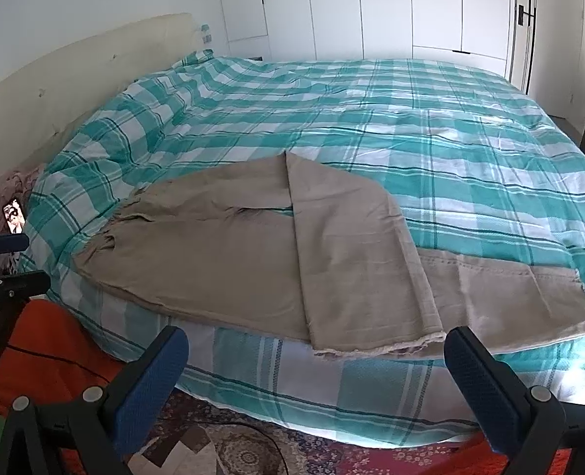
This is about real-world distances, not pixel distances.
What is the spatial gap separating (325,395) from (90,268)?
1.538ft

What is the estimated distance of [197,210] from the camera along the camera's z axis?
22.90 inches

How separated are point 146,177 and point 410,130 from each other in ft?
2.474

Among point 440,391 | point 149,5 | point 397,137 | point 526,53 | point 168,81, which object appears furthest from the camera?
point 526,53

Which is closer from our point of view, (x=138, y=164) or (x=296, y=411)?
(x=296, y=411)

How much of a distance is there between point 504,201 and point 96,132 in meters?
1.094

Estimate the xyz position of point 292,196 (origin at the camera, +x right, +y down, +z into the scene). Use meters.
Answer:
(0.000, -0.076, 0.565)

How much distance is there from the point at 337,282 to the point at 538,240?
373mm

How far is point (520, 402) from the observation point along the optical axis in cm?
5.8

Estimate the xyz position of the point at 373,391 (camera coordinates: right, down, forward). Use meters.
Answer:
(0.090, 0.177, 0.311)

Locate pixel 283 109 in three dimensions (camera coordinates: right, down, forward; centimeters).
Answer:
(-3.6, -44.7, 100.7)

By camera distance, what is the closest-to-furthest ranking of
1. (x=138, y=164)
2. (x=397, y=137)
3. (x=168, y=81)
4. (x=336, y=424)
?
(x=336, y=424), (x=397, y=137), (x=138, y=164), (x=168, y=81)

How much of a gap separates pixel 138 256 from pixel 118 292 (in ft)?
0.276

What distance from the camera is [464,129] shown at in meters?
0.722

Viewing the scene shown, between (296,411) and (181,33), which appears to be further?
(181,33)

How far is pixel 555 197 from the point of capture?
0.468 metres

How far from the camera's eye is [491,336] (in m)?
0.282

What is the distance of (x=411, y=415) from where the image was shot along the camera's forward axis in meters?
0.298

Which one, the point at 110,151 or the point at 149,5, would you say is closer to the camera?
the point at 110,151

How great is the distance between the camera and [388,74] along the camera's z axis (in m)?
1.202

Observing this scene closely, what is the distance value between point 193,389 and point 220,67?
149.8 centimetres

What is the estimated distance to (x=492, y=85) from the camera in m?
1.051

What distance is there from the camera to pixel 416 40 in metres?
1.787
